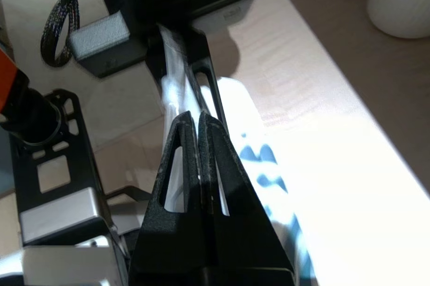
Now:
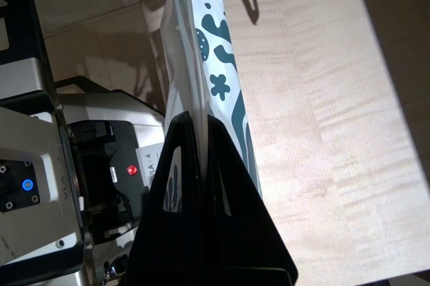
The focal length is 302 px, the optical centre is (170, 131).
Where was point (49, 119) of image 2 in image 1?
[106, 243]
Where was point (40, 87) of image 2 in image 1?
[96, 213]
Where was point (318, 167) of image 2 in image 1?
[369, 285]
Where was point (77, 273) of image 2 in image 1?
out of view
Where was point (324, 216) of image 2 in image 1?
out of view
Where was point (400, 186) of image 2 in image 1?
out of view
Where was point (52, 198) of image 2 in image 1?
out of view
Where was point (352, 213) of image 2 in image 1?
out of view
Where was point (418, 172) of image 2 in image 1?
out of view
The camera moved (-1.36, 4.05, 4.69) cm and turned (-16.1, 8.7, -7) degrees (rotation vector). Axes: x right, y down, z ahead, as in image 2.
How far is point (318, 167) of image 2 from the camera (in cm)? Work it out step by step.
Same point in image 1: (369, 285)
Lens distortion: small
With the camera's turn undone = (369, 285) rotated by (16.1, -8.7, 7) degrees = (282, 198)
Shift in x = 282 - 318 = -36 px
Pixels from centre = 282 - 170 = 112 px
Depth = (focal length * move right - pixels from centre * move ahead) / shift = (302 * (-1.36) - 112 * 4.69) / (-36) = (-410.72 - 525.28) / (-36) = -936 / (-36) = 26.0 cm
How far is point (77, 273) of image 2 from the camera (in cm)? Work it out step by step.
Same point in image 1: out of view, so can't triangulate
Estimated depth: about 39.6 cm
